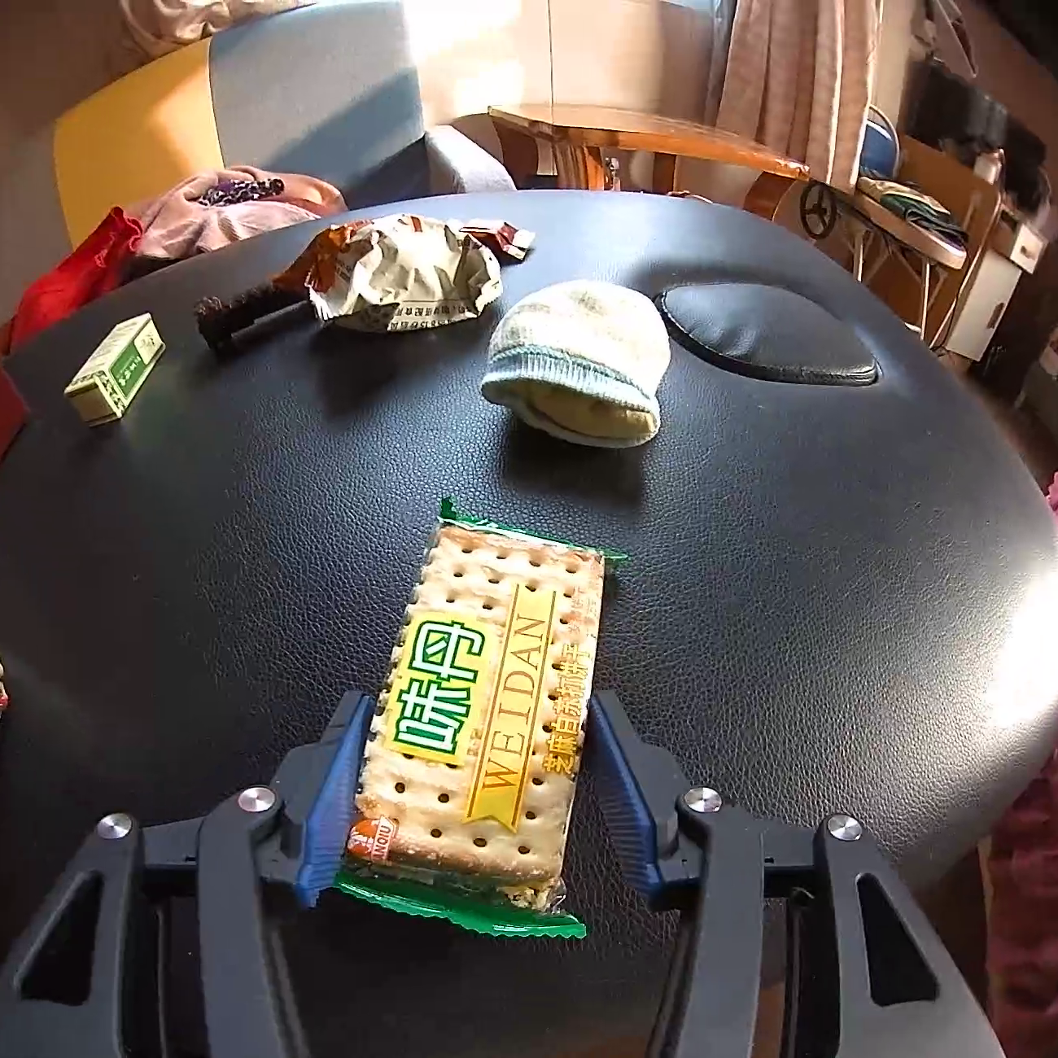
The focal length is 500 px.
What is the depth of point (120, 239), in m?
0.435
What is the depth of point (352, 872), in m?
0.097
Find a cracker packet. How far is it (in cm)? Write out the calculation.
Pixel: (476, 729)
Edges: (379, 698), (581, 740)
Size in the image = sqrt((581 - 379)^2 + (740 - 698)^2) = 206 px
Real size: about 4.7 cm
Distance = focal length * real size / size in the image = 500 * 4.7 / 206 = 11.4 cm
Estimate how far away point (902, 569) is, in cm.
14.9
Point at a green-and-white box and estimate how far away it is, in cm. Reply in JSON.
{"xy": [101, 391], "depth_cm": 20.4}
